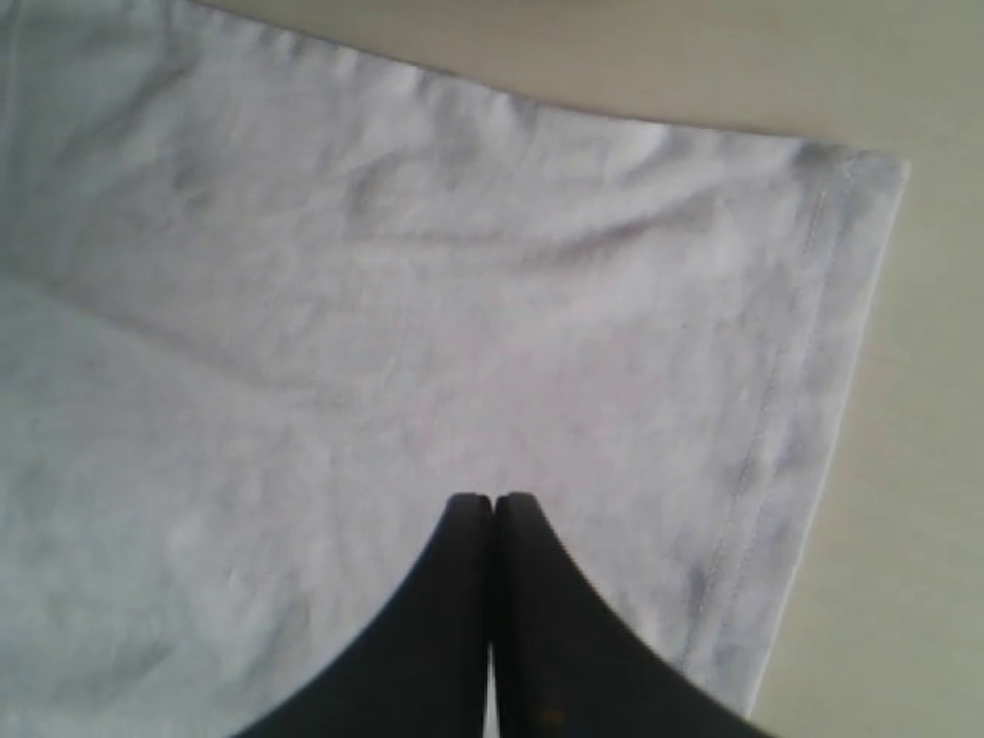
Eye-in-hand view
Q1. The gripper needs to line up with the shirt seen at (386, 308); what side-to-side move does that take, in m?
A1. 0.029 m left.

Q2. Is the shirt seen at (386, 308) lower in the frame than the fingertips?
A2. No.

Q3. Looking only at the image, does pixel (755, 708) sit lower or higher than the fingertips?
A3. Lower.

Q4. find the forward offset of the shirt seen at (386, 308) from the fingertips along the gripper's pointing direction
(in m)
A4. Roughly 0.118 m.

